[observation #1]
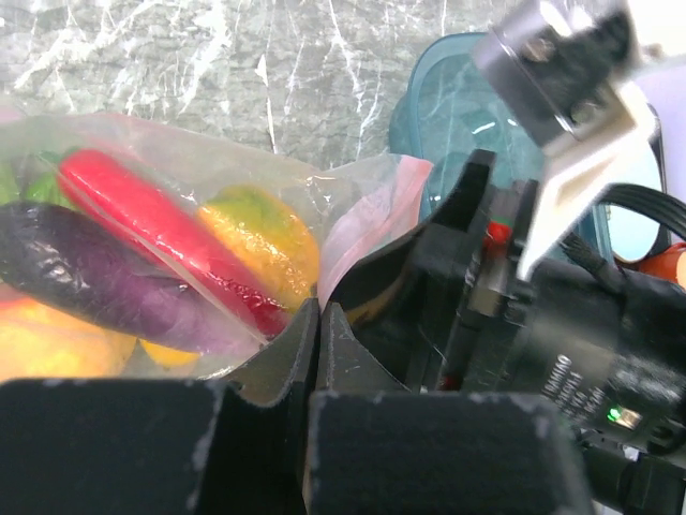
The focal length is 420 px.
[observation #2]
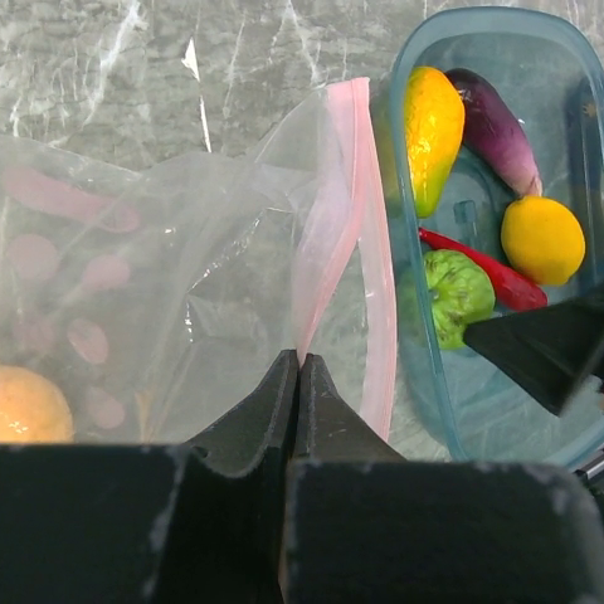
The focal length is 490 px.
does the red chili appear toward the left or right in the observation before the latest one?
Left.
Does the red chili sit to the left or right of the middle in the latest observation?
Right.
